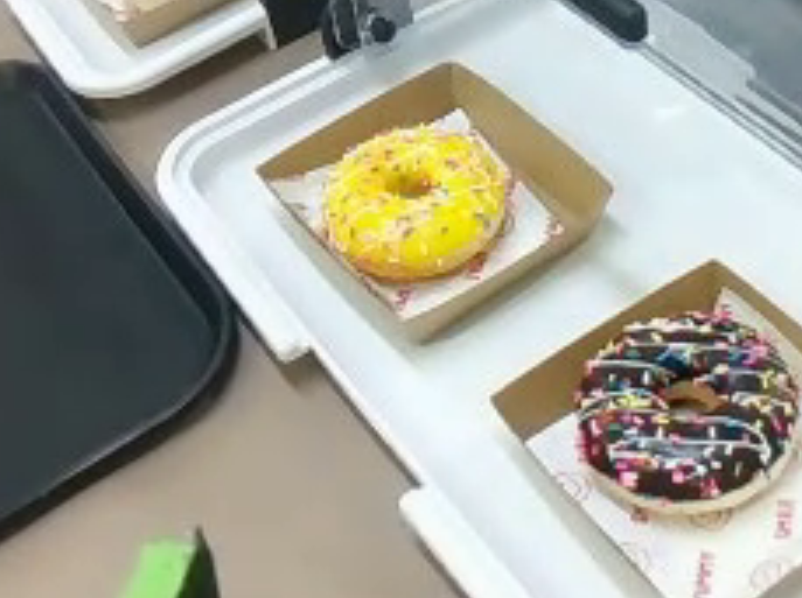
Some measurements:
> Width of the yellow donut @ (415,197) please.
9.0cm
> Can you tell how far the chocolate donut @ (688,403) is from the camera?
50.6cm
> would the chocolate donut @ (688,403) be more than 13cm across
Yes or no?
no
